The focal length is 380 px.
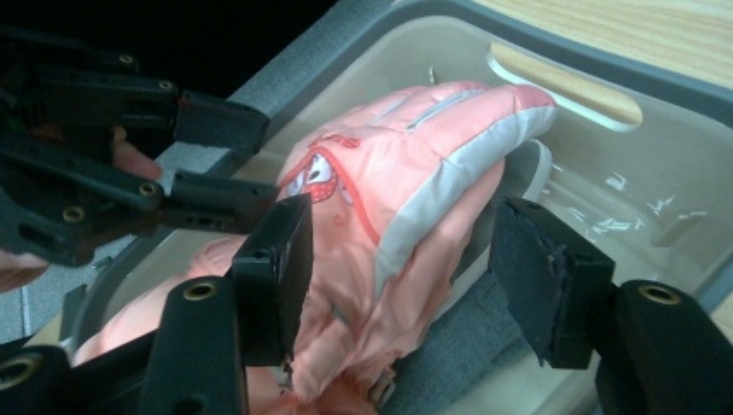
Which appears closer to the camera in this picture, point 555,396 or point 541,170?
point 555,396

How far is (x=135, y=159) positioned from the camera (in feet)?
0.585

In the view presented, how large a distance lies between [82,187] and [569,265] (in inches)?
5.37

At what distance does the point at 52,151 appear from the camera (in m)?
0.117

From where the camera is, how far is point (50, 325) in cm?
32.5

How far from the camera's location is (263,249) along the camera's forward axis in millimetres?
71

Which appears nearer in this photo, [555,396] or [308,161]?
[308,161]

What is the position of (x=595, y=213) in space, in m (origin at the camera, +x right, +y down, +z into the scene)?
(0.126, 0.004, 0.205)

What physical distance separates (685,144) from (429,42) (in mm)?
140

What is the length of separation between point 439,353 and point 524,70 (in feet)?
0.510

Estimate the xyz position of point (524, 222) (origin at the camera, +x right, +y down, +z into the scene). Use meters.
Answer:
(0.036, 0.003, 0.085)

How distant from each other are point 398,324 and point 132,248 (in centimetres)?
15.3

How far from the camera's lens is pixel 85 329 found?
0.190m

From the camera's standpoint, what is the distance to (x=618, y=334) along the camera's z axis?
0.208ft

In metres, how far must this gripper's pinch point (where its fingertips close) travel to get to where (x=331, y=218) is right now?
0.036

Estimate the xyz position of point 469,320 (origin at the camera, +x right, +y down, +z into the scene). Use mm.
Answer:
(56, 61, 202)

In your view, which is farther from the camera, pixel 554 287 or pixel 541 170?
pixel 541 170

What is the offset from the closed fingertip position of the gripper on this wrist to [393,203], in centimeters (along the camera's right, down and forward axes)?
(0.1, -0.8, 2.5)

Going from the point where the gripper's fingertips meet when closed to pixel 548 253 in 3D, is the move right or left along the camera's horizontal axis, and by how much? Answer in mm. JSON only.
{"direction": "right", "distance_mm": 28}

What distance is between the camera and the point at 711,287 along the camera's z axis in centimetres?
10.7

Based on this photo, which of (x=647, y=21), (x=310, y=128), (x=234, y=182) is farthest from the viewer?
(x=647, y=21)

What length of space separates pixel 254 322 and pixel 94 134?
0.463 ft

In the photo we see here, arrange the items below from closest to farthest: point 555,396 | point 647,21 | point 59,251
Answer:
point 59,251, point 555,396, point 647,21

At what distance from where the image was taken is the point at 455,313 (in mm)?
205

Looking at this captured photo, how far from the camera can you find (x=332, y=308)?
0.133 meters

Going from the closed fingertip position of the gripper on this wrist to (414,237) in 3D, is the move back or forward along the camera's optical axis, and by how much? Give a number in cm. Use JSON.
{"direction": "forward", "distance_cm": 2.9}

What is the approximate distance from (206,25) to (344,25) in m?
0.438
